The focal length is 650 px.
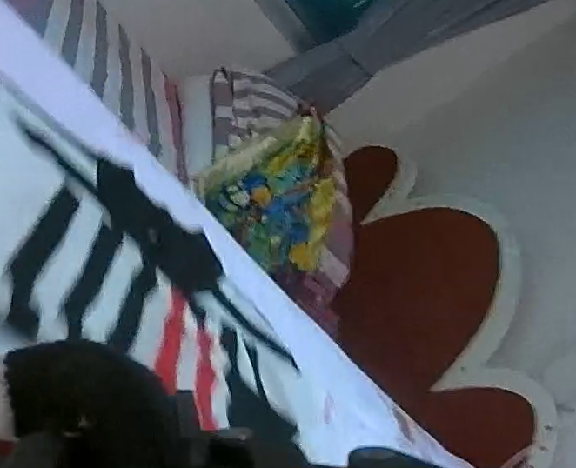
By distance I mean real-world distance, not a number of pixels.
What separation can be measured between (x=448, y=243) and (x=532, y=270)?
0.28m

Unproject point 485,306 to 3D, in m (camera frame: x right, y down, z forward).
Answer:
(0.542, 0.191, 1.702)

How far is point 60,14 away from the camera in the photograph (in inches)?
57.66

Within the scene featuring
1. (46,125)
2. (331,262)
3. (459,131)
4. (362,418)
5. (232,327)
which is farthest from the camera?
(459,131)

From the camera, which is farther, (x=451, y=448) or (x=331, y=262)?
(x=331, y=262)

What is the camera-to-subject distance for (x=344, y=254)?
5.742 feet

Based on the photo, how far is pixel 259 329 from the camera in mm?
578

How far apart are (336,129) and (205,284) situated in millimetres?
1858

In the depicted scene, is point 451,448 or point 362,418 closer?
point 362,418

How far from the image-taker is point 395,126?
2371 mm

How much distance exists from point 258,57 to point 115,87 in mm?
719

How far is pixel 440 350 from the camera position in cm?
169.4

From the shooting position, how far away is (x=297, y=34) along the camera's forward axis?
6.956 feet

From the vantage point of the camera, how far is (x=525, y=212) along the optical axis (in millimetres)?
1876

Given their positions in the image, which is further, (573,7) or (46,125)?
(573,7)

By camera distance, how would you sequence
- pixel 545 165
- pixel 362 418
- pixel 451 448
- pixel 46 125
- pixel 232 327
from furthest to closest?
pixel 545 165 > pixel 451 448 > pixel 362 418 > pixel 232 327 > pixel 46 125

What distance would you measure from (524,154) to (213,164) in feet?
3.46

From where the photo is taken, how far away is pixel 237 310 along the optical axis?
1.834 feet

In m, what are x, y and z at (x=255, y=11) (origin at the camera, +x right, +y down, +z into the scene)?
(-0.088, -0.719, 2.018)

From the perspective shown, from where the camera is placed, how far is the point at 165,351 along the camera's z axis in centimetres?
38.5

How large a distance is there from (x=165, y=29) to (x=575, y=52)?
1452 millimetres

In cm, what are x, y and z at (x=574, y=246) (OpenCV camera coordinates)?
(82.3, 3.1, 171.8)

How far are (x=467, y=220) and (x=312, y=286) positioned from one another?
1.819 feet
